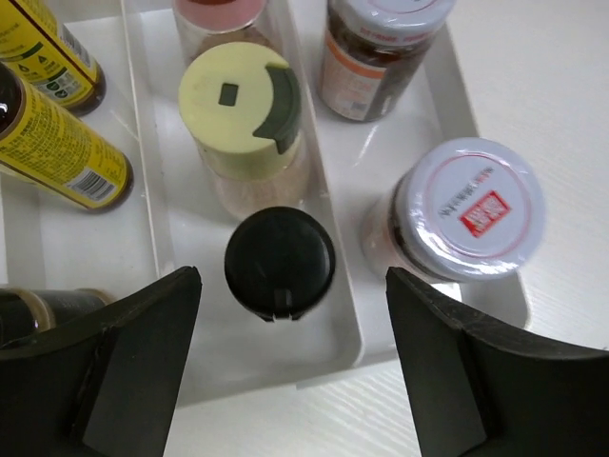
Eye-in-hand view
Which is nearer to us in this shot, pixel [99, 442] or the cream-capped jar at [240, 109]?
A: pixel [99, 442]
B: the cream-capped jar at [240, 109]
A
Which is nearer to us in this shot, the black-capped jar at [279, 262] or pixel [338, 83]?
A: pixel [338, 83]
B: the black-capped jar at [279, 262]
B
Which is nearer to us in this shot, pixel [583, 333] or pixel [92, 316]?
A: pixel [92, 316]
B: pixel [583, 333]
A
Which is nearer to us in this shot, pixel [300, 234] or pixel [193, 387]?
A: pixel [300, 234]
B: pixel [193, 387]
A
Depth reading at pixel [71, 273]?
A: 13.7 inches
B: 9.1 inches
B
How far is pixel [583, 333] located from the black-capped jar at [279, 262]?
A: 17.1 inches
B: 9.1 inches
B
